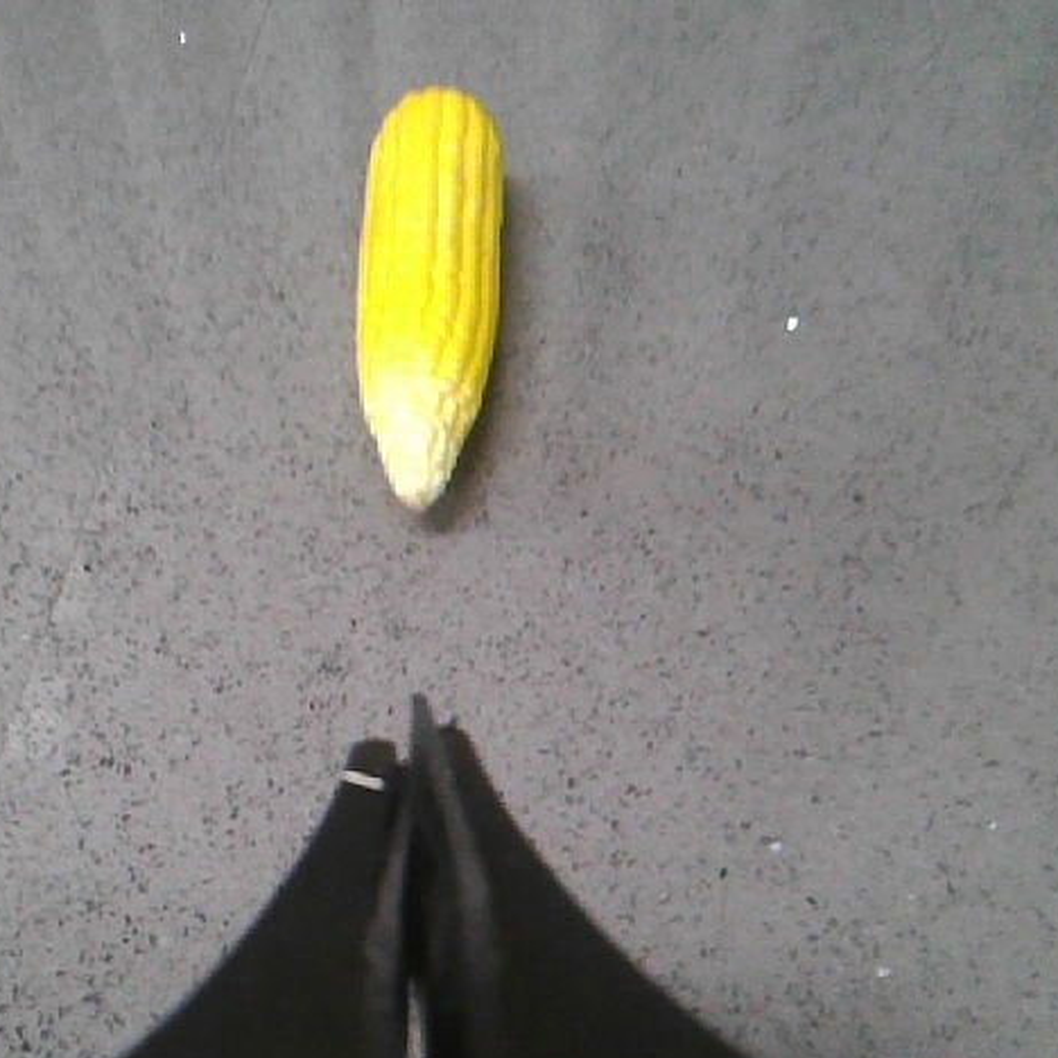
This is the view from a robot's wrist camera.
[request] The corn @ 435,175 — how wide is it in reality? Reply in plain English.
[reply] The width across the corn @ 435,175 works out to 0.045 m.
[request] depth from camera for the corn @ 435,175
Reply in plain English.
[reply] Measured from the camera, the corn @ 435,175 is 0.378 m away.
